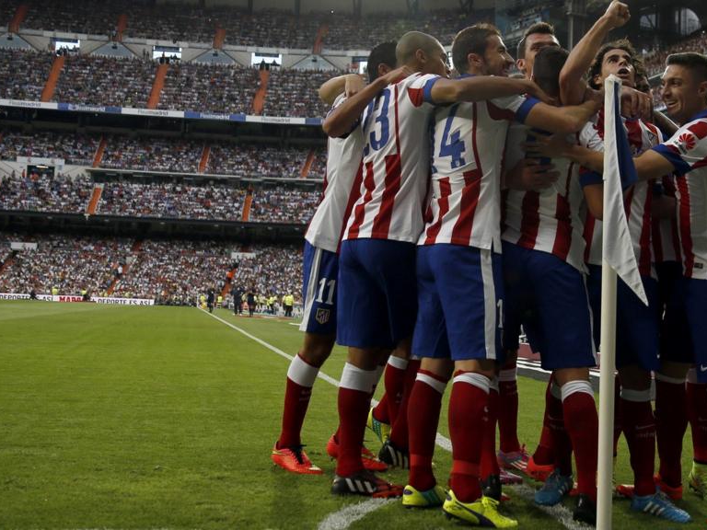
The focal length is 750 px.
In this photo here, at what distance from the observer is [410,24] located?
6727 cm

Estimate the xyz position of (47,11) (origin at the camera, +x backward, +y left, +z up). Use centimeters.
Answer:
(-6623, 2657, 2206)

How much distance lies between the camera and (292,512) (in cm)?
356

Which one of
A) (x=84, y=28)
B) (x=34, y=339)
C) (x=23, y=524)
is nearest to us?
(x=23, y=524)

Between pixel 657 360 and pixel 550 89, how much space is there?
1.55 m

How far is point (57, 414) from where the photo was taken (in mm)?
6087

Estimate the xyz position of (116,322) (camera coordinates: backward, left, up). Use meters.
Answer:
(-23.23, 7.25, -1.76)

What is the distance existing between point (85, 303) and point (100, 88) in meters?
21.4

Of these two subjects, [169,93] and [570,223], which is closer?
[570,223]

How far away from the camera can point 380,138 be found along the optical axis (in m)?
4.16

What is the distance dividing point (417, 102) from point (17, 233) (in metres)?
59.5

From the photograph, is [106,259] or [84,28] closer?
[106,259]

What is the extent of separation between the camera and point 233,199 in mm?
59245

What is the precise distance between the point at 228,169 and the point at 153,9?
61.8ft

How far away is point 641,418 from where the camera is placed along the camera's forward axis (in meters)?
4.06

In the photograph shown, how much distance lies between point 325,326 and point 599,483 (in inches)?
97.7

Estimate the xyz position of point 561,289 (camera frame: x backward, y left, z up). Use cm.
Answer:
(-368, -103, -12)

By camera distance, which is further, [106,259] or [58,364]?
[106,259]

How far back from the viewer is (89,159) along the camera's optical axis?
60081 mm

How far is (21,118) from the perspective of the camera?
6049 centimetres

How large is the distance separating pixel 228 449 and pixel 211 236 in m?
55.8

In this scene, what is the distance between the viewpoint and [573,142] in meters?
3.76

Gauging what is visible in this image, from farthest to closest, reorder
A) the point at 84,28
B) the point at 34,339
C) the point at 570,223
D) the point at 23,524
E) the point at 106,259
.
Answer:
the point at 84,28
the point at 106,259
the point at 34,339
the point at 570,223
the point at 23,524
